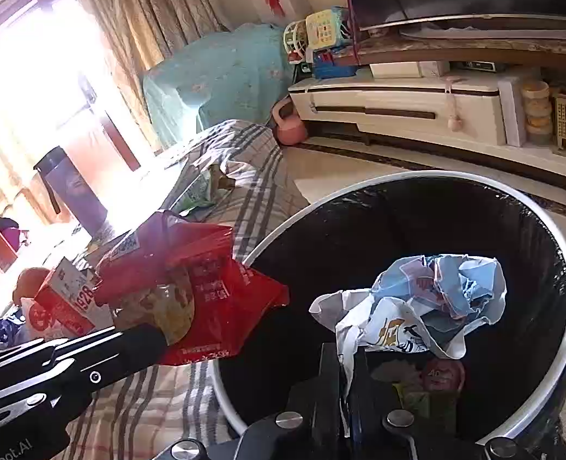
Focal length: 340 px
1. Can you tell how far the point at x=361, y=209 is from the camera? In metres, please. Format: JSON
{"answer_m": 0.246}
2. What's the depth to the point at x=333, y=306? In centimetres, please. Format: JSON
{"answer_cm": 12.8}
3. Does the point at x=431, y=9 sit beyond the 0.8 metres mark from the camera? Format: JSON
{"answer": true}
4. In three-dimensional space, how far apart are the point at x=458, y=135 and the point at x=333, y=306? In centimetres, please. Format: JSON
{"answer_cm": 107.3}
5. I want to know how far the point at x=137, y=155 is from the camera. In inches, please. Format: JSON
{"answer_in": 99.0}
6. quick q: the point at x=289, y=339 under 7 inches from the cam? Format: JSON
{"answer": false}
